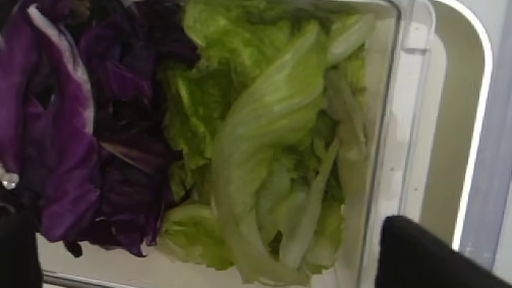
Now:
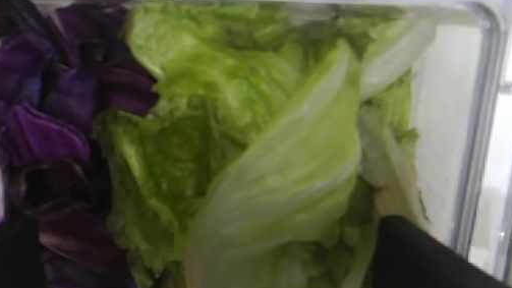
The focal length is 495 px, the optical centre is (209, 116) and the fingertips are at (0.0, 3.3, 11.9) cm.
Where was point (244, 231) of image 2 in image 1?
[250, 130]
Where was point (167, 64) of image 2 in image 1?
[208, 35]
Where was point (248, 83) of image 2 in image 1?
[258, 50]
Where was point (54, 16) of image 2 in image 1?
[132, 6]
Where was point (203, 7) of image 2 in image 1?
[230, 0]
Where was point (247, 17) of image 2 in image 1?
[259, 7]
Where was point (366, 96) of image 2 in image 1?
[332, 62]
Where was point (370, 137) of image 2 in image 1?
[334, 89]
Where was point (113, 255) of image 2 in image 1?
[161, 164]
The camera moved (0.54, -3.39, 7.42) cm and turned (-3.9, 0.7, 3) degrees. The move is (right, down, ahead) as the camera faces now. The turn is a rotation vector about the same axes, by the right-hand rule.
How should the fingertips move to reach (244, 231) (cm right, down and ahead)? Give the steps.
Match in image 1: (250, 130)
Lens distortion: small
Without the rotation = (250, 130) rotated by (3.9, -0.7, -3) degrees = (244, 94)
Disparity in y = 94 - 231 = -137 px
Pixels from centre = 94 - 116 = -22 px
Depth = (focal length * move down - pixels from centre * move ahead) / disparity = (495 * (-3.39) - (-22) * 7.42) / (-137) = (-1678.05 - (-163.24)) / (-137) = -1514.81 / (-137) = 11.1 cm
Right of the camera = (x - centre x) * depth / focal length = (244 - 209) * 11.1 / 495 = 0.8 cm
Down from the camera = (y - centre y) * depth / focal length = (231 - 116) * 11.1 / 495 = 2.6 cm
From the fingertips = (right, down, depth) - fingertips = (0.8, 2.6, 11.1) - (0.0, 3.3, 11.9) = (0.8, -0.7, -0.8) cm
If I closed now, would that point be between the fingertips? yes
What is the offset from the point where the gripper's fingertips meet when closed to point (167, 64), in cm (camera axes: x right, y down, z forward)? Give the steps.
Match in image 1: (208, 35)
Lens distortion: small
Without the rotation = (208, 35) rotated by (3.9, -0.7, -3) degrees = (197, 0)
Disparity in y = 0 - 64 = -64 px
Pixels from centre = 0 - 116 = -116 px
Depth = (focal length * move down - pixels from centre * move ahead) / disparity = (495 * (-3.39) - (-116) * 7.42) / (-64) = (-1678.05 - (-860.72)) / (-64) = -817.33 / (-64) = 12.8 cm
Right of the camera = (x - centre x) * depth / focal length = (167 - 209) * 12.8 / 495 = -1.1 cm
Down from the camera = (y - centre y) * depth / focal length = (64 - 116) * 12.8 / 495 = -1.3 cm
From the fingertips = (right, down, depth) - fingertips = (-1.1, -1.3, 12.8) - (0.0, 3.3, 11.9) = (-1.1, -4.6, 0.9) cm
If I closed now, would that point be between the fingertips? no
